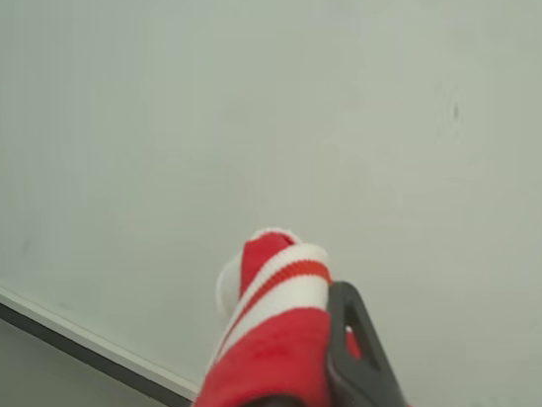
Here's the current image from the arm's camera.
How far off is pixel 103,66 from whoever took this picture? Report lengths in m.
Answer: 0.712 metres from the camera.
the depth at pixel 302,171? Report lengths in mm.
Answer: Roughly 599 millimetres from the viewpoint.
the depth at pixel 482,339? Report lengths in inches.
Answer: Looks like 20.6 inches.
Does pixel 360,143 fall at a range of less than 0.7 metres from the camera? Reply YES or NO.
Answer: YES
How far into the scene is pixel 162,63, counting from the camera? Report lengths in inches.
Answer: About 26.2 inches from the camera.
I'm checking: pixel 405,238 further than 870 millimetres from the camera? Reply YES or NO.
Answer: NO
